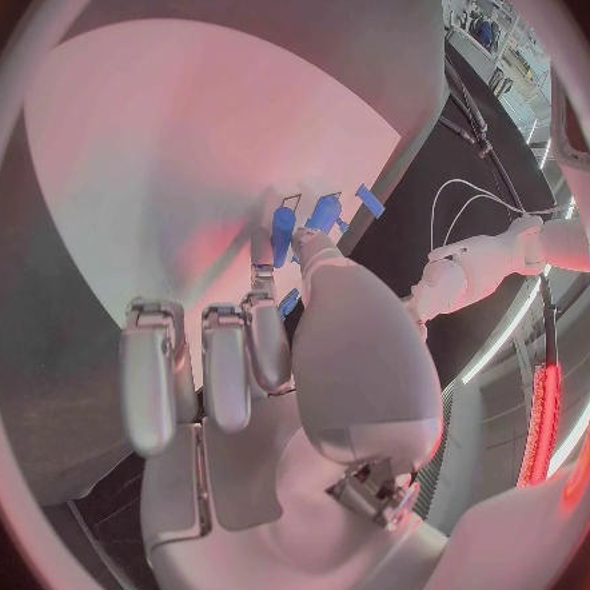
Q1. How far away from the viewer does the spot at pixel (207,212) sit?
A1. ~8.4 centimeters

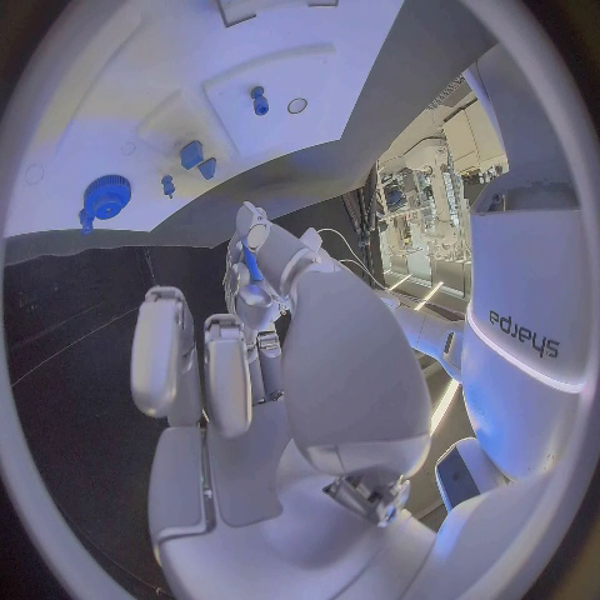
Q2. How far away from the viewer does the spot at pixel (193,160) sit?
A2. ~12.9 centimeters

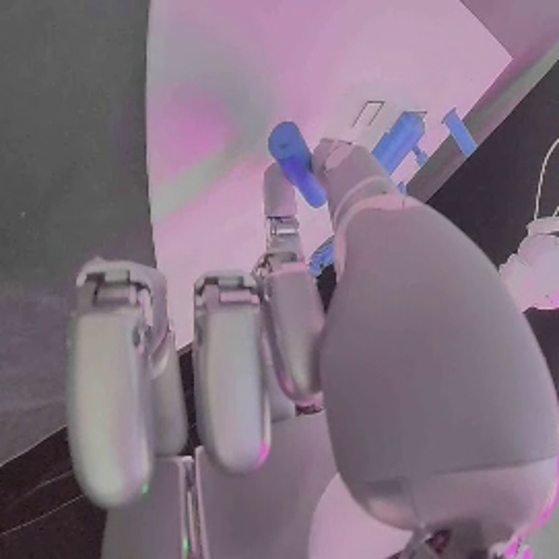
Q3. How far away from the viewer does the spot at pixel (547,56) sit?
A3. ~27.1 centimeters

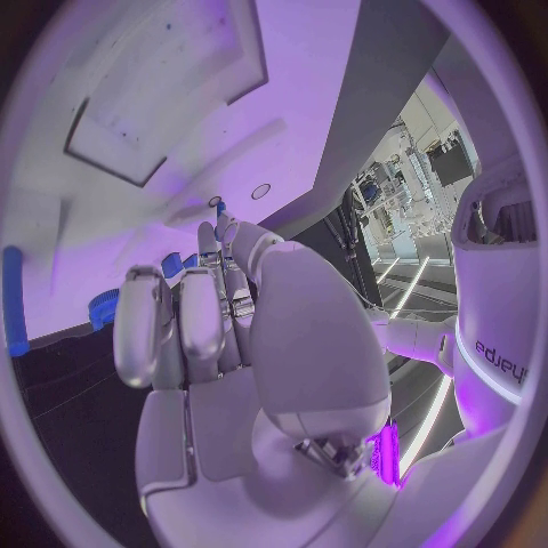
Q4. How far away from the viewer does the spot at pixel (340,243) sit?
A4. ~63.9 centimeters

